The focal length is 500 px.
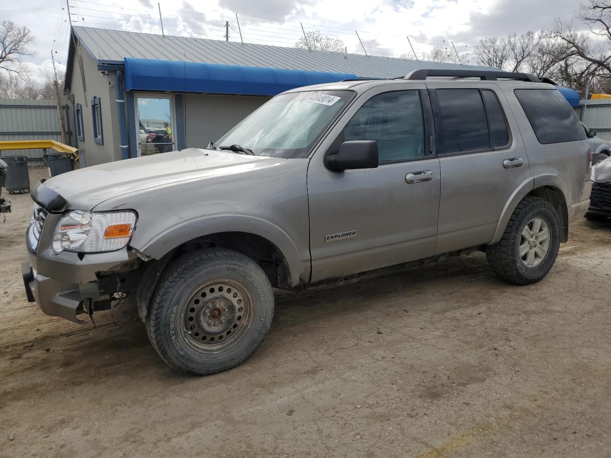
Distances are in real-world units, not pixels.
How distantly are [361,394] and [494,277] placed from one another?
287 cm

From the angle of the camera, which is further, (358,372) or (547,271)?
(547,271)

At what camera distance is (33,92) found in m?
54.9

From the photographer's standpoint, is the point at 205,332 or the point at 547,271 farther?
the point at 547,271

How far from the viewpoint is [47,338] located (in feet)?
13.6

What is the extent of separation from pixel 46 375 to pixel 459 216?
3511mm

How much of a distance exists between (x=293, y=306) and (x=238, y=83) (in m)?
9.25

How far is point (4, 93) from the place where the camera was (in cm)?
4800

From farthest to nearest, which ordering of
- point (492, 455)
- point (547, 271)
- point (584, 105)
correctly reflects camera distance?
point (584, 105), point (547, 271), point (492, 455)

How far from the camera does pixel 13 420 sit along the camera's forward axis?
9.78ft

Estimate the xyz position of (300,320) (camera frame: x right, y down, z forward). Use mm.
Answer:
(-40, 806, 4387)

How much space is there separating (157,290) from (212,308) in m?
0.39

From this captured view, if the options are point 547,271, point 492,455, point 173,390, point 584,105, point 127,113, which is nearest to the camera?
point 492,455

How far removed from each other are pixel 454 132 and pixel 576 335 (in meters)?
1.95

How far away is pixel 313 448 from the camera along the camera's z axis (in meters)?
2.66

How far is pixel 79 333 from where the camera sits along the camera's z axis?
13.9 feet

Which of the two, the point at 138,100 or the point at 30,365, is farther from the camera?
the point at 138,100

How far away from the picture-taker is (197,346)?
3.38 m

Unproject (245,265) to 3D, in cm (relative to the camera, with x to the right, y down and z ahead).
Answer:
(-41, 25, 344)

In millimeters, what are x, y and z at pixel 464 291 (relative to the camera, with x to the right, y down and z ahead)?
(1602, 629, 5047)

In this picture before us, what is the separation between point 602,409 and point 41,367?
3.76 m

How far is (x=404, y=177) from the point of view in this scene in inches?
159

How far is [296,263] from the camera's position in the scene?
144 inches
